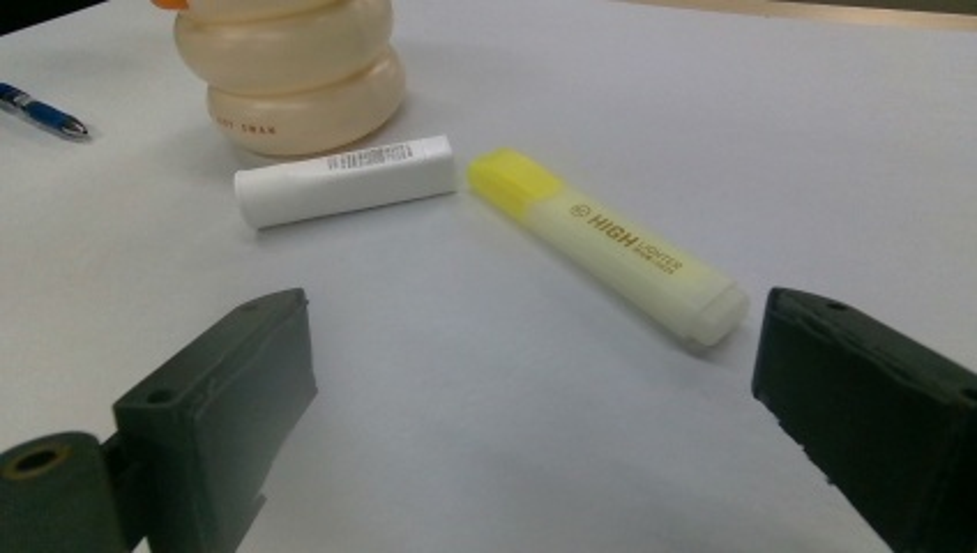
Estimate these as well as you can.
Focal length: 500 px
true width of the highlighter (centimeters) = 2.1
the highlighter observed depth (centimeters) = 16.8
